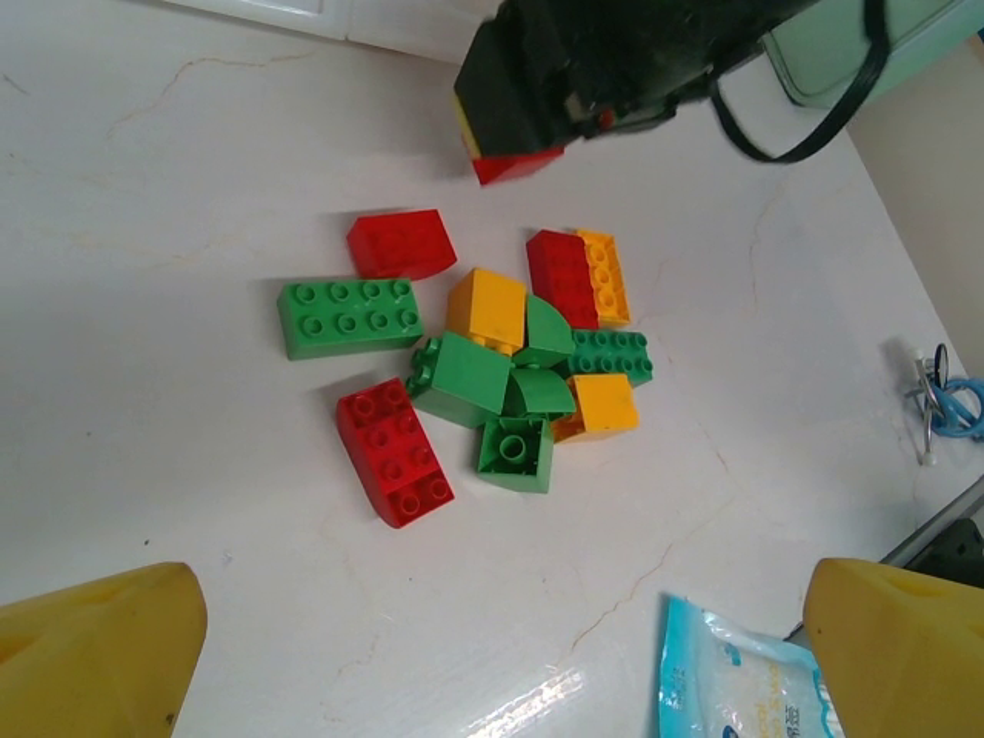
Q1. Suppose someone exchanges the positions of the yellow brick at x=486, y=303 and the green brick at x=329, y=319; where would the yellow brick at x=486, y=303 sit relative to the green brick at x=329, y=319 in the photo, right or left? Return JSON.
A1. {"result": "left"}

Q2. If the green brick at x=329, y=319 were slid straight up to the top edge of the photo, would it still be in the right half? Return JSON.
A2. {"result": "no"}

